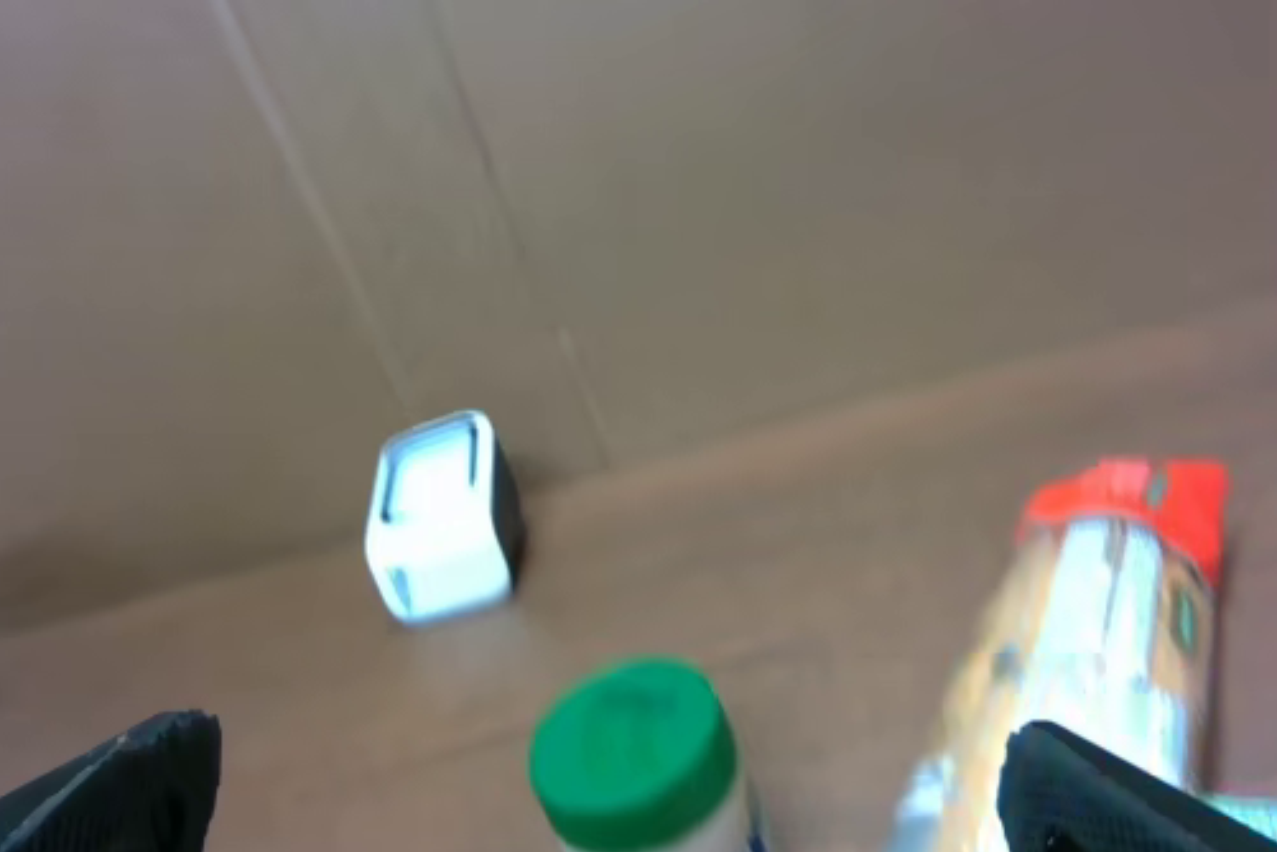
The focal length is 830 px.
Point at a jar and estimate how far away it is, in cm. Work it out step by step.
Pixel: (643, 789)
Opposite edges: (561, 840), (742, 773)
Size in the image = sqrt((742 - 561)^2 + (840 - 773)^2) = 193 px
True size ≈ 5.9 cm
Distance = focal length * true size / size in the image = 830 * 5.9 / 193 = 25.4 cm
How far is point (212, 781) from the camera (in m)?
0.095
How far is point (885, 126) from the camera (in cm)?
52.2
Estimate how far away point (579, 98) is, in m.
0.541
